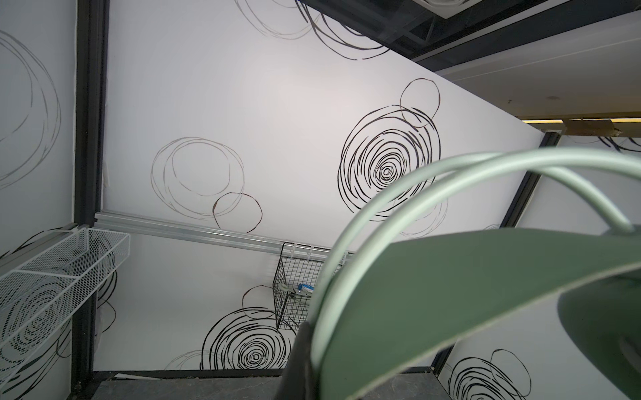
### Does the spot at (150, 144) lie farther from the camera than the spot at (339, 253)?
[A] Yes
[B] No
A

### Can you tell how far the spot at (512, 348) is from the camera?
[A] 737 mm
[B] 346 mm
A

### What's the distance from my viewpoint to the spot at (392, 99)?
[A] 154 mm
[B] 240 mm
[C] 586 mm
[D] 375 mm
C

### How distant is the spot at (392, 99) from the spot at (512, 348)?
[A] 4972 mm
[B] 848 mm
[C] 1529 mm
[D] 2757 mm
B

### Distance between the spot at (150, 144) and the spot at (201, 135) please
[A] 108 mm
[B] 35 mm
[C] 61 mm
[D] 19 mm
A

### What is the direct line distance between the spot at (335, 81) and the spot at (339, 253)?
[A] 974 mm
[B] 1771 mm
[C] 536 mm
C

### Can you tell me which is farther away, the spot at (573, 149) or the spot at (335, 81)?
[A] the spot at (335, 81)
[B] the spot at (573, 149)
A

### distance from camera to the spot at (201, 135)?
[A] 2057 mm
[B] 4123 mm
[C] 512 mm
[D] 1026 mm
C

